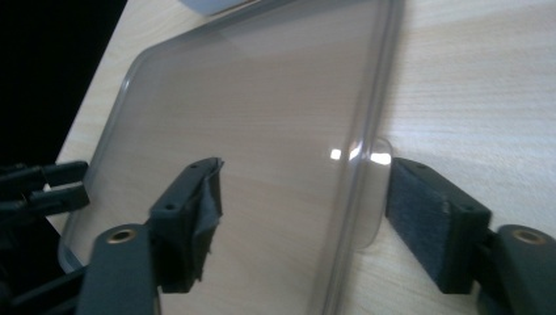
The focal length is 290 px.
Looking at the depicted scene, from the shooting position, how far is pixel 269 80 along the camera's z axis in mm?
178

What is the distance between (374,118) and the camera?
12.5 centimetres

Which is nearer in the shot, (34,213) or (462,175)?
(462,175)

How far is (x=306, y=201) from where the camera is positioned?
0.441 feet

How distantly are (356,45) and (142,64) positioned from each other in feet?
0.945

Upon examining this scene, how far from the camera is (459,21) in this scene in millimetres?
112

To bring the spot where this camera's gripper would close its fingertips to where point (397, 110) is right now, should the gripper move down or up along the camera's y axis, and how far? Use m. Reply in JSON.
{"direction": "up", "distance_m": 0.026}

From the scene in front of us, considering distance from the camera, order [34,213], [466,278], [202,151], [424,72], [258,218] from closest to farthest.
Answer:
1. [466,278]
2. [424,72]
3. [258,218]
4. [202,151]
5. [34,213]

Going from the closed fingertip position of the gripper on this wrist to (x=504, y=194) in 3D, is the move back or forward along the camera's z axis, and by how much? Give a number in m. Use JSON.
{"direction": "back", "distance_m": 0.024}

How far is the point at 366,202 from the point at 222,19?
21.1 cm

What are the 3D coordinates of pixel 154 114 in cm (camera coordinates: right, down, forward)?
(-12.1, -4.2, 28.0)

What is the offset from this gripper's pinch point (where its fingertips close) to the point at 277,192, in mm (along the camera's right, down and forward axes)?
(-9, 11, 32)

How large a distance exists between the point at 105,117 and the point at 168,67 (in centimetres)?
15.9

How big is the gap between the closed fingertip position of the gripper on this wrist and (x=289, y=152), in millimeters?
33

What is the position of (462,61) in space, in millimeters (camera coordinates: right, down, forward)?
(70, -37, 108)

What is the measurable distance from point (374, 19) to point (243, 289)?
0.151m

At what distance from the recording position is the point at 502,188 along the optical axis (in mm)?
89

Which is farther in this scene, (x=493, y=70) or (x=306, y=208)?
(x=306, y=208)

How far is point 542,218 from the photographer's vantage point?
0.267 feet

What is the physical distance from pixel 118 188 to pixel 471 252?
11.21 inches

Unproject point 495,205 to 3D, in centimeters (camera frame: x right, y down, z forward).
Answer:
(6.9, 1.5, 8.9)

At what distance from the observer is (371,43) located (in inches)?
5.44

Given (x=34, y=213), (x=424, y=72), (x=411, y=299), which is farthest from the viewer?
(x=34, y=213)

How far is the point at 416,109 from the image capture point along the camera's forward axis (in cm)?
11.4

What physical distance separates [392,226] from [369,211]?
14 millimetres

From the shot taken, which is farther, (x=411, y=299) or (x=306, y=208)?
(x=306, y=208)

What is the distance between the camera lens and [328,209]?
12.5cm
